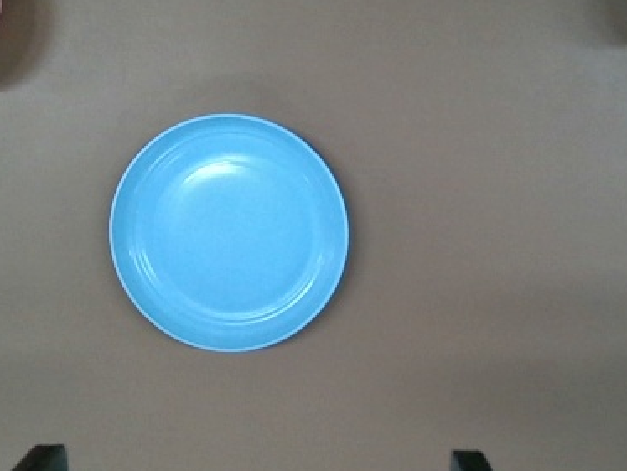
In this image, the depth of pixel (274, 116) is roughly 54.8 centimetres.
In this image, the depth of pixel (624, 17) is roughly 53.1 centimetres.
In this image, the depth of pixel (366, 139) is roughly 54.8 centimetres.
